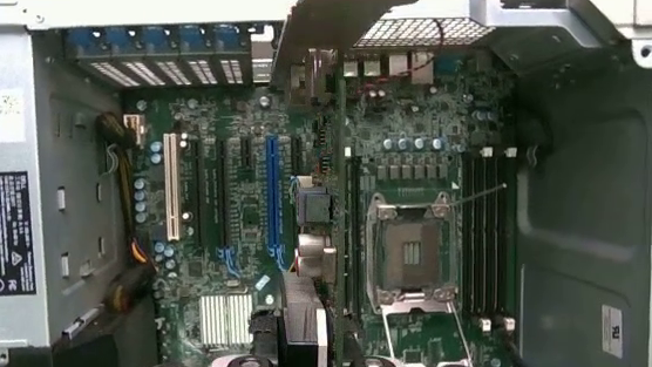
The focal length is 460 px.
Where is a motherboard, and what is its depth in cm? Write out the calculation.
Position in the image: (242, 179)
Opposite edges: (135, 227), (512, 217)
Apparent span = √((512 - 135)² + (227 - 217)²) = 377 px
Real span ≈ 31.8 cm
Depth = focal length × real span / apparent span = 460 × 31.8 / 377 = 38.8 cm
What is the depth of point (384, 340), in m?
0.391
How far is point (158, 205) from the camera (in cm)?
38.2
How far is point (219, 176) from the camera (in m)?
0.373
